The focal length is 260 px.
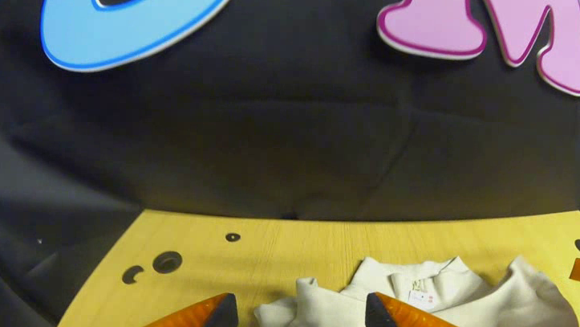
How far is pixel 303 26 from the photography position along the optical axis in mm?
198

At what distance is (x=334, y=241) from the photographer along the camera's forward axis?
0.38 m

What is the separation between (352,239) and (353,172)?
0.473 feet

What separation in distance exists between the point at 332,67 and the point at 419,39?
8.8cm

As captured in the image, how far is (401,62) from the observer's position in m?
0.21

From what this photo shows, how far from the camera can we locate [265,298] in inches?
11.46

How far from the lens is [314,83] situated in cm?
23.7

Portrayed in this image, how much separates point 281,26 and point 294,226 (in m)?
0.34

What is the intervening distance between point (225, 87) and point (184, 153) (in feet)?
0.40

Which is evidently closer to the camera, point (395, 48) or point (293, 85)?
point (395, 48)

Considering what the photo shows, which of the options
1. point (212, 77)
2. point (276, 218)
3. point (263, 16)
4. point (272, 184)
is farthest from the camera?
point (276, 218)

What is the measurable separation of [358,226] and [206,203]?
25.5cm

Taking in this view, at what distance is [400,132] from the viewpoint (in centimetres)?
26.1

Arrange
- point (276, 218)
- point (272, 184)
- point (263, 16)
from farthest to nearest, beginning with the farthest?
1. point (276, 218)
2. point (272, 184)
3. point (263, 16)

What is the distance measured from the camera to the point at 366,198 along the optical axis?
0.34 m

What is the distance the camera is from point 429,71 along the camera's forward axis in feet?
0.69

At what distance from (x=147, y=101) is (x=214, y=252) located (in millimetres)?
271

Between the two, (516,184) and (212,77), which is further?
(516,184)

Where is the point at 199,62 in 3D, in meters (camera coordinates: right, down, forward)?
(-0.091, -0.115, 0.227)

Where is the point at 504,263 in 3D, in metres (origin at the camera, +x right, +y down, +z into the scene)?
(0.349, 0.176, 0.279)

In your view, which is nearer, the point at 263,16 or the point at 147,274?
the point at 263,16

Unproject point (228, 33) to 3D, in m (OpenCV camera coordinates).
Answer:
(-0.058, -0.138, 0.206)

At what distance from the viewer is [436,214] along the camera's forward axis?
36.0cm
